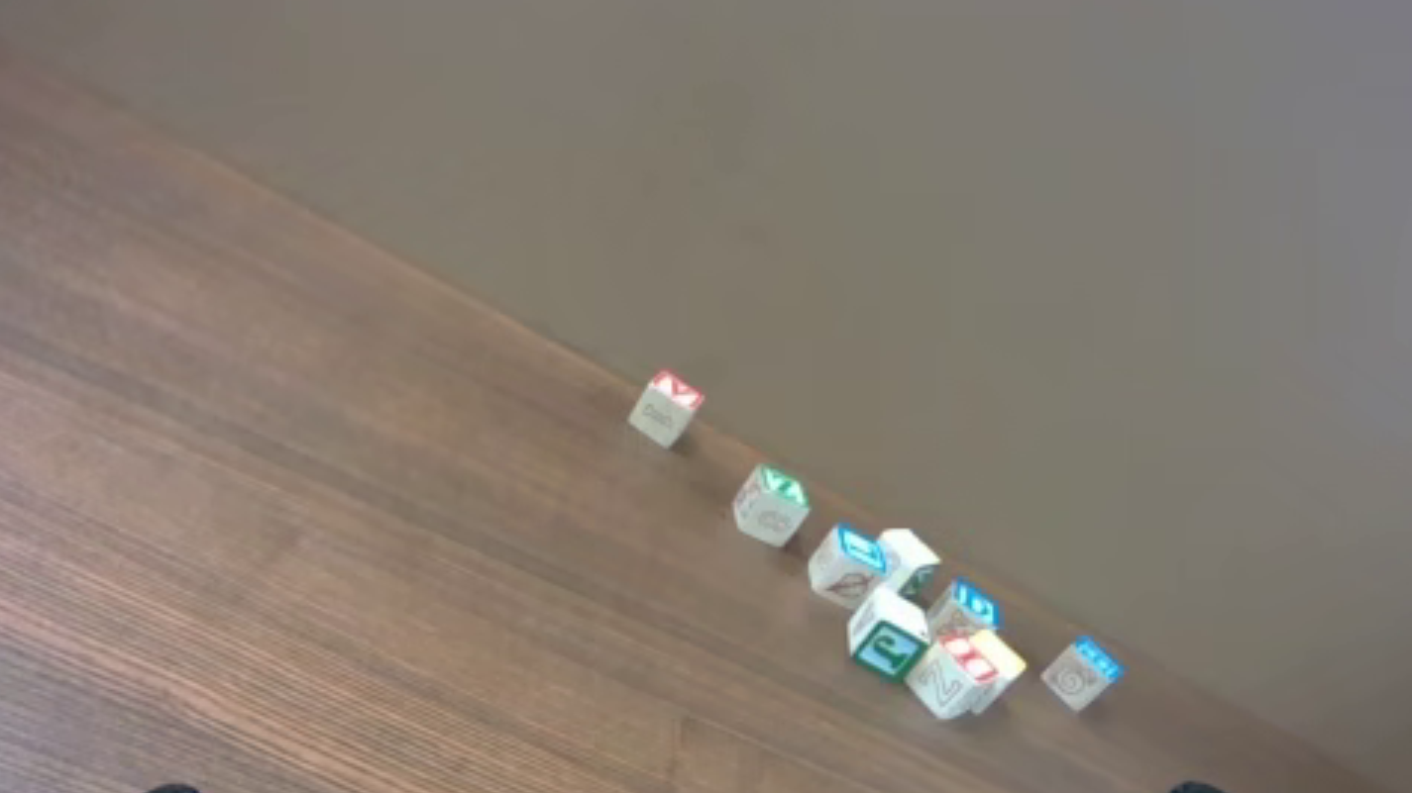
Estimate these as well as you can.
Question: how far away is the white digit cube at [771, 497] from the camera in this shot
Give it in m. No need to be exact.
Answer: 0.54 metres

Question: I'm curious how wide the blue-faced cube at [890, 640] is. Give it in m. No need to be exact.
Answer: 0.04 metres

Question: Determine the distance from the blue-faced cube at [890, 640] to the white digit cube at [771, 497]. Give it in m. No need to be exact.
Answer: 0.10 metres

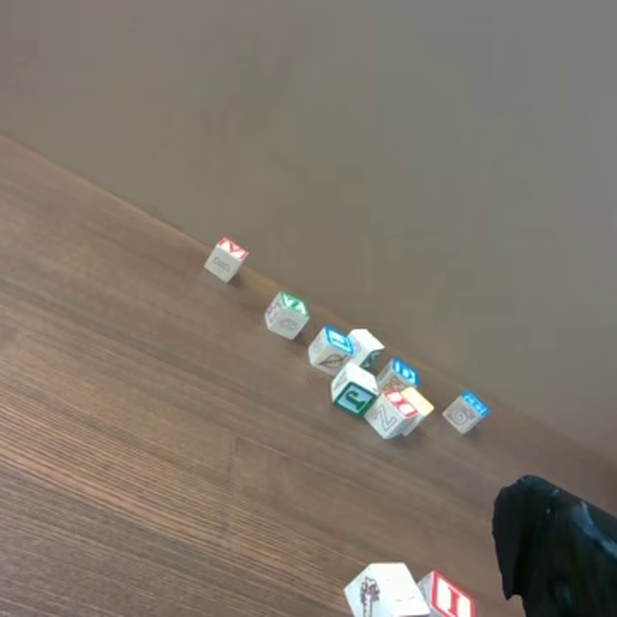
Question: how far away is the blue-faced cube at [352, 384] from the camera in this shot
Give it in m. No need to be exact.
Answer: 0.48 metres

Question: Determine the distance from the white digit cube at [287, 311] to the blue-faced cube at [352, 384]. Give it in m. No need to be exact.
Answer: 0.10 metres

